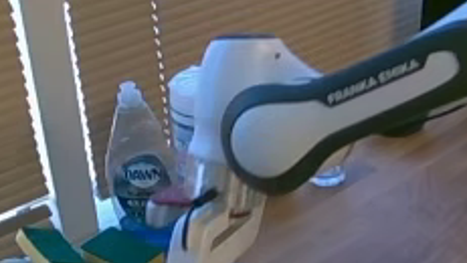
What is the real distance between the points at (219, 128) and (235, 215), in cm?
10.0
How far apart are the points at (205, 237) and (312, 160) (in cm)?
15.6
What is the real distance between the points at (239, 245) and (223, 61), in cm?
22.5
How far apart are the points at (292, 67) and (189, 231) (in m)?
0.194
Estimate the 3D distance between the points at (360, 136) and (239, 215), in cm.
21.3
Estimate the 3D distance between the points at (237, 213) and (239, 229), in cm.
4.9
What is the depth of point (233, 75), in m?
0.812
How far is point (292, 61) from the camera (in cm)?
82.4
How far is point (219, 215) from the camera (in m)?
0.835
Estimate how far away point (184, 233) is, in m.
0.794
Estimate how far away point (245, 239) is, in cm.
94.3
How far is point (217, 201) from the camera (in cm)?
84.3
